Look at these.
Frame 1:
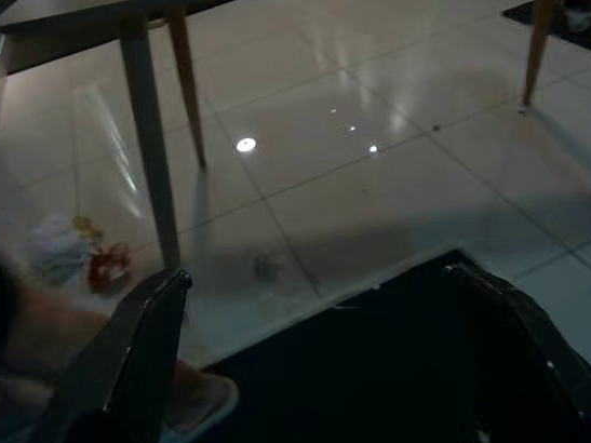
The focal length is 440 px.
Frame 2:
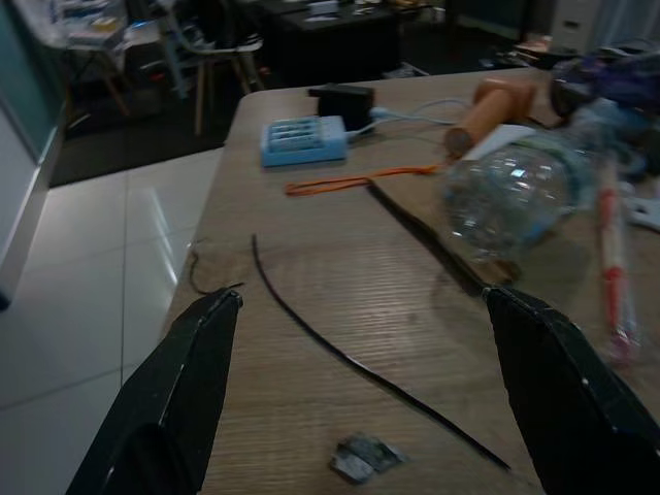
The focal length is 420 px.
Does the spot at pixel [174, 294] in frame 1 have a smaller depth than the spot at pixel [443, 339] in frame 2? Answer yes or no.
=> yes
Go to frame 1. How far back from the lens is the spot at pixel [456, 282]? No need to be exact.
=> around 4 inches
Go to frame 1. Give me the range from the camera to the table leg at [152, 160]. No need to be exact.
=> around 32 inches
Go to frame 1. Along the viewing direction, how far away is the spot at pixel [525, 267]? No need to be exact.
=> around 41 inches
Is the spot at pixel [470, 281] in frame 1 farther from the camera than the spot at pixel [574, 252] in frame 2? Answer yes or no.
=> no
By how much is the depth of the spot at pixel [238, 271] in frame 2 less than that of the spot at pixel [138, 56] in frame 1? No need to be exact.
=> 15 inches
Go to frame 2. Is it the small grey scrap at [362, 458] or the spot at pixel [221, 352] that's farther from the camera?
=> the small grey scrap at [362, 458]
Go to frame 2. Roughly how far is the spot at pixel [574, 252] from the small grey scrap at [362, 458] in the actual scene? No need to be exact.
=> around 8 inches
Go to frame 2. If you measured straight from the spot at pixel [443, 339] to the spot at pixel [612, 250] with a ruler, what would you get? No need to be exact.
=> around 5 inches
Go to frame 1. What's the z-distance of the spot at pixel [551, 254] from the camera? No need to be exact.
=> around 41 inches
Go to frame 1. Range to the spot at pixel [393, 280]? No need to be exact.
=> around 42 inches
